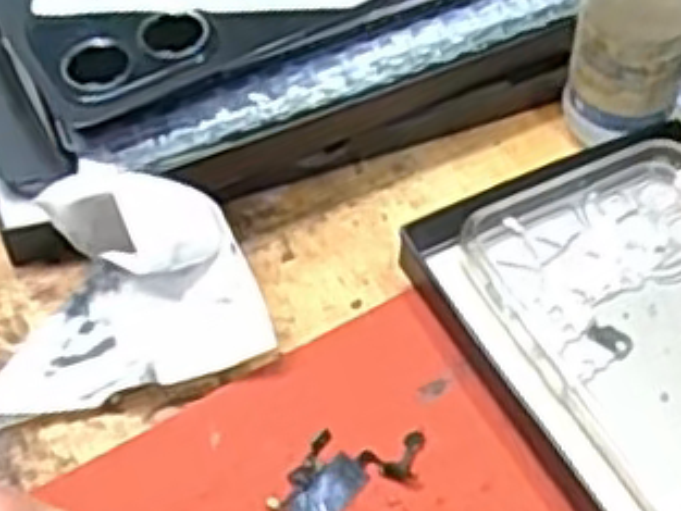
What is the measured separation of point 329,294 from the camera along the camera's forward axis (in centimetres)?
35.7

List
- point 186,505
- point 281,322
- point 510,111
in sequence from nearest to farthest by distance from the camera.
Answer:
point 186,505
point 281,322
point 510,111

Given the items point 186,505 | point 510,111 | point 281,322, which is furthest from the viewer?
point 510,111

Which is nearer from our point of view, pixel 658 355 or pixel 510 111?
pixel 658 355

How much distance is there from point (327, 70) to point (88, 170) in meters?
0.073

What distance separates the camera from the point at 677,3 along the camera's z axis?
1.099 ft

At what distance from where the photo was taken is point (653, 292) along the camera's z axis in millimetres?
347

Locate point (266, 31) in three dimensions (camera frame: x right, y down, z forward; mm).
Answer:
(-21, -63, 360)

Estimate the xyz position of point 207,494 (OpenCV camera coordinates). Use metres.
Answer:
(-0.032, 0.059, 0.316)

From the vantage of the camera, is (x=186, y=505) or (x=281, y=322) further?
(x=281, y=322)

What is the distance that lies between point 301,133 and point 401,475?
102 mm

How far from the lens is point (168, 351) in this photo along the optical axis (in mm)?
338

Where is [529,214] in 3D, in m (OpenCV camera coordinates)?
(0.055, -0.012, 0.361)

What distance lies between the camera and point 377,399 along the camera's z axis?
32.8 cm

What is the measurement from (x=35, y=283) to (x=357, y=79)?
107mm

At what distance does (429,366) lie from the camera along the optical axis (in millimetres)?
334

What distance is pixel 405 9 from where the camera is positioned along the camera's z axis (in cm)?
36.9

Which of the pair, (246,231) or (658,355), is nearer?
(658,355)

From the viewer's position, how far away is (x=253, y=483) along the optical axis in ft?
1.037

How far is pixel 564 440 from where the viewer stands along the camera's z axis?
0.318m

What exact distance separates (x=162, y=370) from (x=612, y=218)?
0.134 m

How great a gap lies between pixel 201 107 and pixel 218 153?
0.59 inches
